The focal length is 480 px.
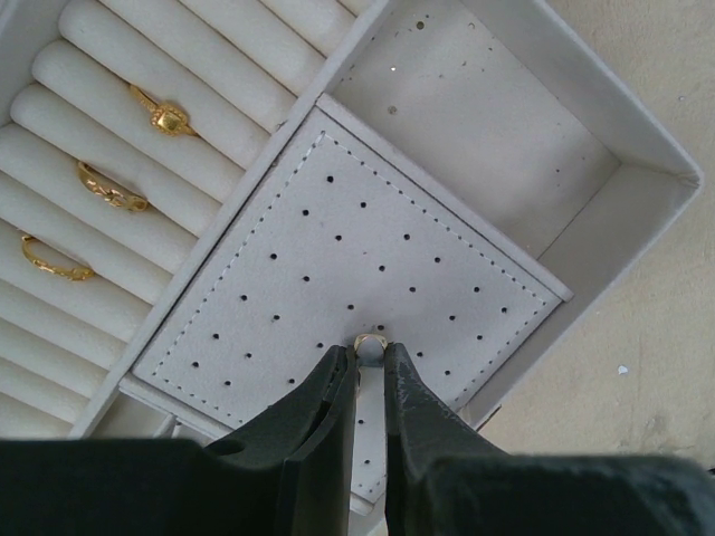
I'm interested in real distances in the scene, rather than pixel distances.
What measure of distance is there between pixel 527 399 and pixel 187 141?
0.688 feet

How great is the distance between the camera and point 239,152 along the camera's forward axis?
141mm

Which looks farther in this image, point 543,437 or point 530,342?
point 543,437

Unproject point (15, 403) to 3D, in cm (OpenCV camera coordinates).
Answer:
(-11.2, 4.5, 16.6)

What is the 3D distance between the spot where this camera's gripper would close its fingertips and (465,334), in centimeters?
3.2

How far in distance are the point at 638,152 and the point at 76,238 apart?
176 mm

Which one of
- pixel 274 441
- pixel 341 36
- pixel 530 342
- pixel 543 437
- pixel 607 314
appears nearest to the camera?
pixel 274 441

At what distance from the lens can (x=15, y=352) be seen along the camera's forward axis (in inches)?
6.27

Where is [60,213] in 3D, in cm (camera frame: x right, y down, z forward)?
(-8.6, -1.6, 14.6)

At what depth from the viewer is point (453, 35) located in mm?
153

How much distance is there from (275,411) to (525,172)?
4.89 inches

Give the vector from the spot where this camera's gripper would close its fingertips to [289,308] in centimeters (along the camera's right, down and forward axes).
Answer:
(-2.5, -1.4, 0.2)

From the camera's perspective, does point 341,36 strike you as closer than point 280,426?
No

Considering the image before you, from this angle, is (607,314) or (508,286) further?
(607,314)

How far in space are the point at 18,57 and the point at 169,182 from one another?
0.04 meters

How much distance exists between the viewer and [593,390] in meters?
0.25

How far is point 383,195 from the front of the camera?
0.455 ft

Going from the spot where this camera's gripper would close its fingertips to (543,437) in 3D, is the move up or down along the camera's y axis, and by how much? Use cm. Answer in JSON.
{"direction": "down", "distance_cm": 6.9}

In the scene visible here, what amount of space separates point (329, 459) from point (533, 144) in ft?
0.46

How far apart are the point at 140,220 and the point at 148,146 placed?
0.073 feet

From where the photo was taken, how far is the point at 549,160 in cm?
16.7

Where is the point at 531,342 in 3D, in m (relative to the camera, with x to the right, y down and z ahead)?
(0.057, 0.024, 0.153)

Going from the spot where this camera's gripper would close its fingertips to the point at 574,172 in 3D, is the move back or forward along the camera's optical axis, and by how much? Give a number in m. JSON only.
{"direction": "forward", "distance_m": 0.020}

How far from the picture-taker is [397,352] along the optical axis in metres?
0.13

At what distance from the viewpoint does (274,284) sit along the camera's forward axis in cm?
14.8

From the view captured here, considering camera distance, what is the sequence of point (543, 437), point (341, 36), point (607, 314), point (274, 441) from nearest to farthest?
point (274, 441) → point (341, 36) → point (607, 314) → point (543, 437)

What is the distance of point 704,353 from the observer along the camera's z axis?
0.810 ft
